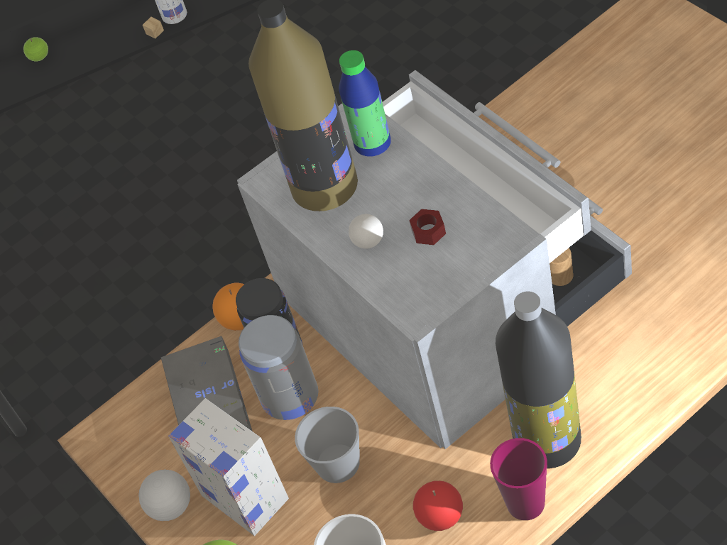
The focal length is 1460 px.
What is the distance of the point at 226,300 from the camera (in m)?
2.042

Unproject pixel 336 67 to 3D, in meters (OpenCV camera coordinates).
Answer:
(-0.066, -0.497, 3.540)

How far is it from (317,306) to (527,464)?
1.189 feet

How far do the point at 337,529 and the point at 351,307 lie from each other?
27.6 cm

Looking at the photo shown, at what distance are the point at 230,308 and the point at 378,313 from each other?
35.0cm

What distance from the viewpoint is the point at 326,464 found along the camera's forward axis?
1845 millimetres

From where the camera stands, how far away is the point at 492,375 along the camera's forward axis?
1.877m

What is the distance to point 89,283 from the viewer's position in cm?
327.2

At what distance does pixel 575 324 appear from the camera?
1.991m

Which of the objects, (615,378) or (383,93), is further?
(383,93)

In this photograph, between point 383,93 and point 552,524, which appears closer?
point 552,524

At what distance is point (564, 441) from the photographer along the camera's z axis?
1.825m

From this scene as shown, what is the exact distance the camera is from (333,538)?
180.2 centimetres

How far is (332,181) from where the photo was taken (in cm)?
181.5

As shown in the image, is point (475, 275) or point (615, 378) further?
point (615, 378)

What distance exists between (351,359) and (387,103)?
35.2 cm

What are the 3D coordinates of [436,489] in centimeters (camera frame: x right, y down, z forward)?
(9.1, 27.0, 181.4)

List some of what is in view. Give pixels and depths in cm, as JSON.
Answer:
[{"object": "cup", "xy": [520, 470], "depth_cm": 182.8}, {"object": "ball", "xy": [164, 494], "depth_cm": 187.2}]
